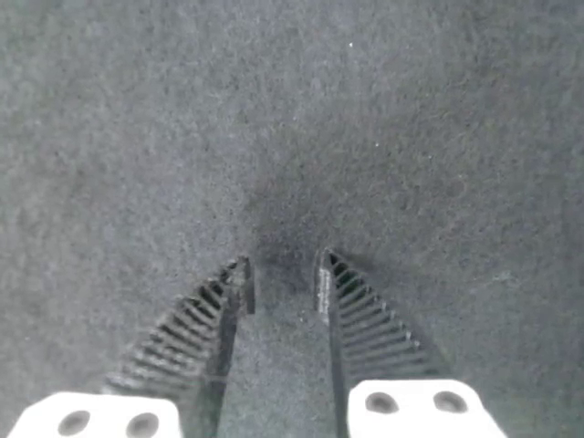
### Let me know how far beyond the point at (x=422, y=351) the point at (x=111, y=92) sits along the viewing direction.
4.0 cm.

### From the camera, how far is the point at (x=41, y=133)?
Estimated at 12.8 cm.

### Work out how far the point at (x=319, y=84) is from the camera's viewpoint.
I'd say 12.2 cm.

